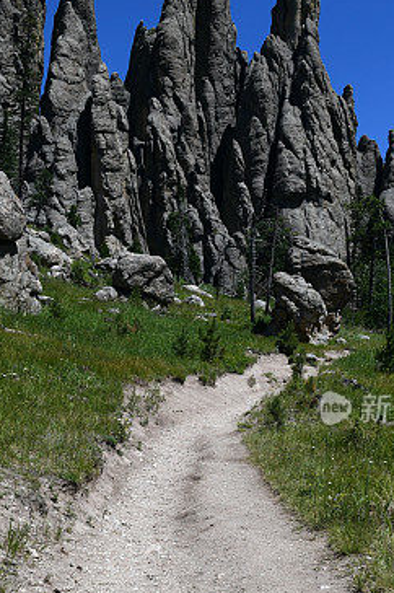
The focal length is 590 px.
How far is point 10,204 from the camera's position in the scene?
34.3 metres

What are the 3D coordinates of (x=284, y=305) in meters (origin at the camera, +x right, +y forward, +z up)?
(6.84, 48.60, -1.08)

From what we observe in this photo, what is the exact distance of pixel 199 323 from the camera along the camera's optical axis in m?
46.7

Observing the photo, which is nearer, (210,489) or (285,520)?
(285,520)

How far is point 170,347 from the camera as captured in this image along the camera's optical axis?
32.8 metres

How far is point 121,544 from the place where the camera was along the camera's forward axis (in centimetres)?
1012

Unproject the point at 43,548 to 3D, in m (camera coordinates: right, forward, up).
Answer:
(-2.53, 8.93, -4.14)

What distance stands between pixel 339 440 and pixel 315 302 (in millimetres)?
33079

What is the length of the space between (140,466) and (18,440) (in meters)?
4.17

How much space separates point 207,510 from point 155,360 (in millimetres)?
15756

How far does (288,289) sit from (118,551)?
39.9m

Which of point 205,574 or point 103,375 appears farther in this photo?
point 103,375

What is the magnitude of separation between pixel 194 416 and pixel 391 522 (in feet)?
42.6

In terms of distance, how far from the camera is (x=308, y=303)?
4816 cm

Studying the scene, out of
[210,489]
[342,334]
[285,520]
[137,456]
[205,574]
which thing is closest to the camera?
[205,574]

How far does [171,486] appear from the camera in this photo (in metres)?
13.7

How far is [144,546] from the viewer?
1016 cm

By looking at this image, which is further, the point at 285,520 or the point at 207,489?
the point at 207,489

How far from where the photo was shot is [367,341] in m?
56.6

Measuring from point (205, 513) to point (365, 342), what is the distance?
1796 inches

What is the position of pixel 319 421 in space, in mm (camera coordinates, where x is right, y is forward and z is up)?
(4035, 19438, -4207)

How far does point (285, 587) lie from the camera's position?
26.8ft

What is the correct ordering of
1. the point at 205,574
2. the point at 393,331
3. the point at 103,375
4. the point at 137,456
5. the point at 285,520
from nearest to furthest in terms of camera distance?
the point at 205,574 < the point at 285,520 < the point at 137,456 < the point at 103,375 < the point at 393,331
